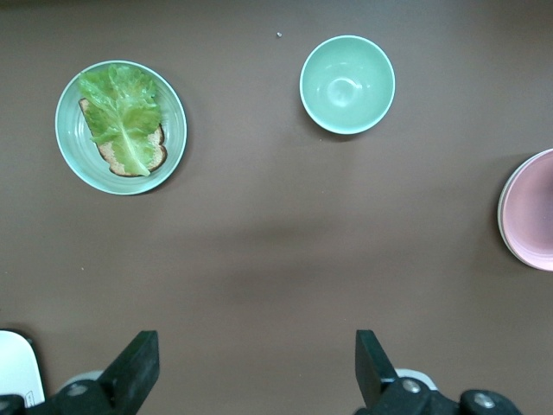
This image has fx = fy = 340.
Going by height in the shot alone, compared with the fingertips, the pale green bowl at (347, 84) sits higher.
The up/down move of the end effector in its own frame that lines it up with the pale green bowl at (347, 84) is 22.2 cm up.
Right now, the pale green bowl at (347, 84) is 43.6 cm from the gripper tips.
